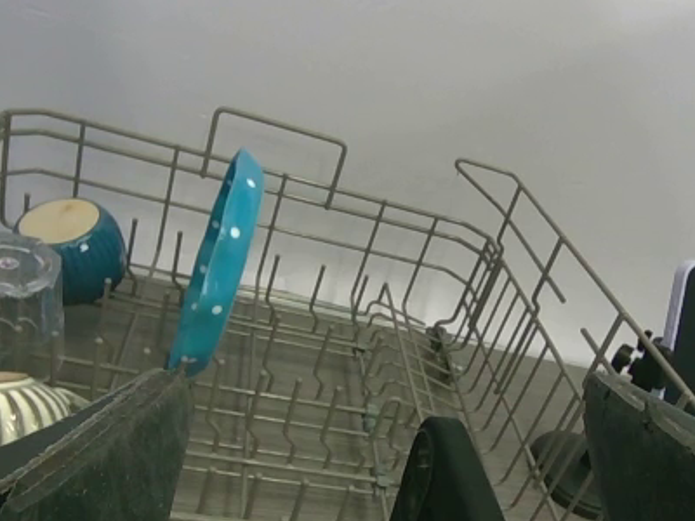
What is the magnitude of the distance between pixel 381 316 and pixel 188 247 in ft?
0.770

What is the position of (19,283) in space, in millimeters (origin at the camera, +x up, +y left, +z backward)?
(-17, 221, -479)

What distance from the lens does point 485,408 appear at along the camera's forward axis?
2.377 ft

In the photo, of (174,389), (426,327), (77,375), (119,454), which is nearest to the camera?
(119,454)

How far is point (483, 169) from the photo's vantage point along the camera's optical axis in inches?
29.83

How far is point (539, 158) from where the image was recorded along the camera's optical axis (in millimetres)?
763

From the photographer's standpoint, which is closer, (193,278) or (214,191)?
(193,278)

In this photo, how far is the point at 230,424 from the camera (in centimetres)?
58.6

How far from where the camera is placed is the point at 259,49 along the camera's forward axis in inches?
27.07

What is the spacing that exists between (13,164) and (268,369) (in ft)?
1.096

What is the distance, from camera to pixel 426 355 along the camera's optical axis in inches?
30.38

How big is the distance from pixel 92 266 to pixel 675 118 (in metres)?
0.624

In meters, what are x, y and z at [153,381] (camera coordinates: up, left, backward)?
(-0.024, 0.038, -0.137)

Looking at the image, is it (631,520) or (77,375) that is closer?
(631,520)

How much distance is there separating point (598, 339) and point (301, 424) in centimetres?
48.4

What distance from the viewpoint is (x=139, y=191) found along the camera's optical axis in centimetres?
75.1

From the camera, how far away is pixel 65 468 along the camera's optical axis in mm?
95
